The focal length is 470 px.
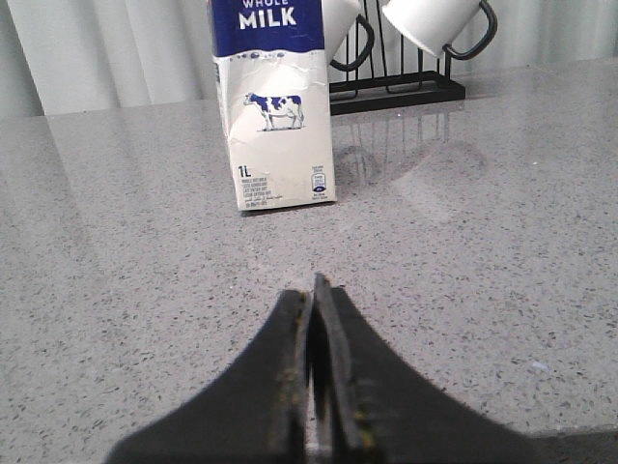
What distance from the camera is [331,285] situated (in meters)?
0.262

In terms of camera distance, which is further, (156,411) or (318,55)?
(318,55)

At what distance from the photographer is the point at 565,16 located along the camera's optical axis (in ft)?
2.310

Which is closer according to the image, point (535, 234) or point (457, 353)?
point (457, 353)

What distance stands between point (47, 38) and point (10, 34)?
5.6 cm

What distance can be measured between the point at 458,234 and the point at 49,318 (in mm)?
242

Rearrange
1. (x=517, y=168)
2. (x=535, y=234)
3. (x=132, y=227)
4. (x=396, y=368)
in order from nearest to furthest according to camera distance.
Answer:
(x=396, y=368) → (x=535, y=234) → (x=132, y=227) → (x=517, y=168)

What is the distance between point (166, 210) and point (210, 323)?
0.160 meters

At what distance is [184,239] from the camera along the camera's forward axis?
33.0 centimetres

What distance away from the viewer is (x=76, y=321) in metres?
0.257

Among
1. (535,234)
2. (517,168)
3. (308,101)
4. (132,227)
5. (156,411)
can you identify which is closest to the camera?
(156,411)

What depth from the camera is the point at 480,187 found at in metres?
0.359

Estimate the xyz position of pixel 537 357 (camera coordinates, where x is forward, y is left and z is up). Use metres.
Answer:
(0.202, -0.096, -0.061)

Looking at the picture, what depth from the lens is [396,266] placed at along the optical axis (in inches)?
10.75

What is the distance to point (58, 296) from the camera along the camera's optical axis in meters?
0.281

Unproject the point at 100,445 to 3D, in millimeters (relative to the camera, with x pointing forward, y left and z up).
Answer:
(184, 80, -89)

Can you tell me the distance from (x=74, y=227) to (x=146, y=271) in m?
0.107

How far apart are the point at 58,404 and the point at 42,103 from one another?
2.210ft

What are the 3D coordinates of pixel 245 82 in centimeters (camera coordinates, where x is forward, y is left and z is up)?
(31.1, 4.2, 8.5)

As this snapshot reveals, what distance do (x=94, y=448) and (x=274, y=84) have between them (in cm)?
22.5

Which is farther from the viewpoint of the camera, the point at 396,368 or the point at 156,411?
the point at 156,411

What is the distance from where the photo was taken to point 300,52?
1.004ft

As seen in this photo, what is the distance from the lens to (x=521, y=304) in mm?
234
